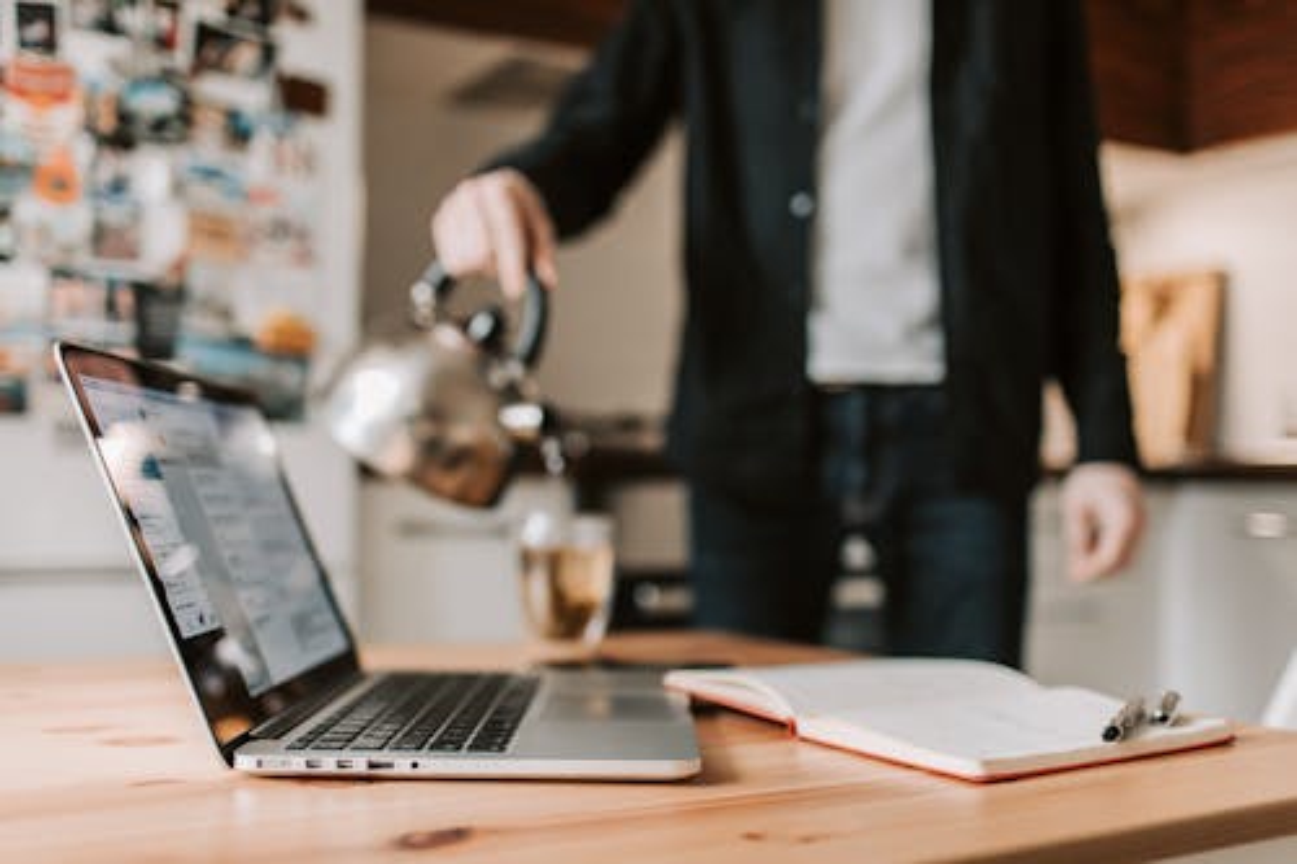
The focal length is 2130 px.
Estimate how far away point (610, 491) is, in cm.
297.6
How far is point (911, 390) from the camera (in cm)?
168.5
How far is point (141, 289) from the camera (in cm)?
248.3
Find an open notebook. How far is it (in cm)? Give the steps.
Position in the image: (942, 717)
Edge pixels: (667, 686), (1228, 738)
Apparent size = sqrt((1228 - 667)^2 + (738 - 686)^2) = 563 px
Real size ≈ 29.5 cm
Distance from the camera = focal length * real size / apparent size = 2130 * 29.5 / 563 = 111.6 cm
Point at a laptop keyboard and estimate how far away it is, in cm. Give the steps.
Position in the image: (429, 714)
Edge pixels: (289, 745), (530, 701)
Apparent size = sqrt((530 - 289)^2 + (745 - 701)^2) = 245 px
Real size ≈ 12.8 cm
Distance from the camera = focal length * real size / apparent size = 2130 * 12.8 / 245 = 111.3 cm
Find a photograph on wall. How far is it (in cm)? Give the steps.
Position in the image: (229, 50)
Edge pixels: (193, 45), (273, 58)
Apparent size = sqrt((273 - 193)^2 + (58 - 45)^2) = 81 px
Real size ≈ 9.7 cm
Distance from the camera = focal length * real size / apparent size = 2130 * 9.7 / 81 = 255.1 cm
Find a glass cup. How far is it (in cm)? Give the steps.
Position in the image: (566, 582)
Edge pixels: (566, 515), (566, 660)
Apparent size = 660 - 515 = 145 px
Real size ≈ 10.2 cm
Distance from the camera = focal length * real size / apparent size = 2130 * 10.2 / 145 = 149.8 cm
